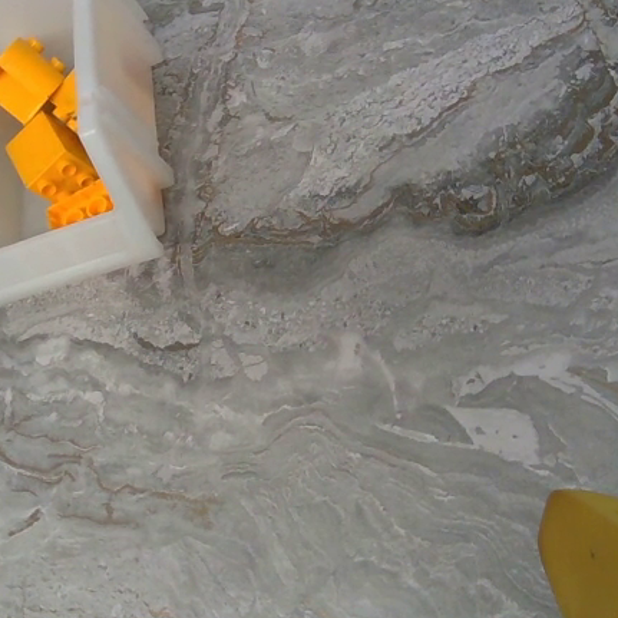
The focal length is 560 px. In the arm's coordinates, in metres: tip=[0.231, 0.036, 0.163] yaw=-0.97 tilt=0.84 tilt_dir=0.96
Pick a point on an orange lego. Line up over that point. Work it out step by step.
Orange lego: pixel (20, 81)
Where the gripper would land: (404, 509)
Gap right in the image ≈ -0.180 m
Gap up in the image ≈ 0.233 m
Image right, in the arm's axes = (cos(yaw), sin(yaw)) = (cos(-0.97), sin(-0.97)) = (0.565, -0.825)
Image up, in the arm's axes = (-sin(yaw), cos(yaw)) = (0.825, 0.565)
Move = gap right × image right + gap up × image up = -0.180 × (0.565, -0.825) + 0.233 × (0.825, 0.565) = (0.091, 0.280) m
New position = tip + move = (0.231, 0.036) + (0.091, 0.280) = (0.322, 0.316) m
Length of the move = √(0.091² + 0.280²) = 0.294 m
Lined up before the move (within 0.02 m)? 0.294 ≥ 0.02, so no
